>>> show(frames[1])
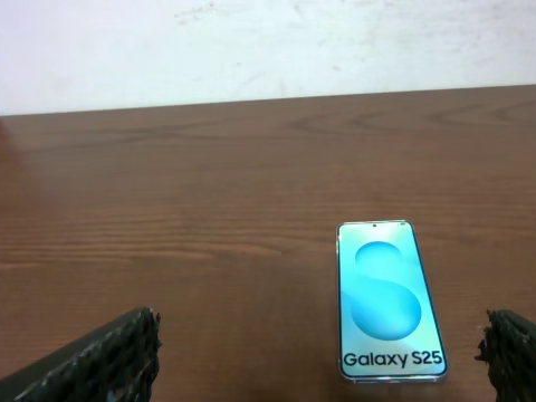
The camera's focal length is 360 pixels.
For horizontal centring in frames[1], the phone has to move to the left.
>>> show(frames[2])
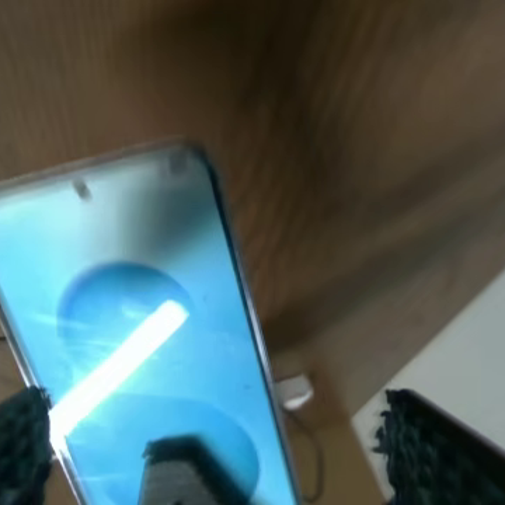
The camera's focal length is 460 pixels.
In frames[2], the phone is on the left.
